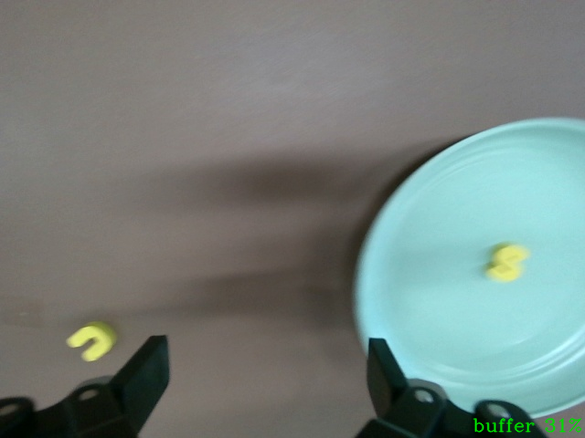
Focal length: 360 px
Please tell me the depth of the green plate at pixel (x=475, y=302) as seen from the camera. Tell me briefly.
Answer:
The depth is 9.4 inches.
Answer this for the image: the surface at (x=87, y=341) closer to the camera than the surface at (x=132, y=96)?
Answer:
no
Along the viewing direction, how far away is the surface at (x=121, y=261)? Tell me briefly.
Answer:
Maybe 9.4 inches.
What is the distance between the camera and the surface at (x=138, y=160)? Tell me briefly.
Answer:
Roughly 8.8 inches from the viewpoint.
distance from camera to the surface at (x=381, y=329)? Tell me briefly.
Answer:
Roughly 9.3 inches from the viewpoint.
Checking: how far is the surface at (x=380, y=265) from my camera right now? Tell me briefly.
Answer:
Roughly 8.9 inches from the viewpoint.
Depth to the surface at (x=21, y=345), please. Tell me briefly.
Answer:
Its depth is about 10.1 inches.
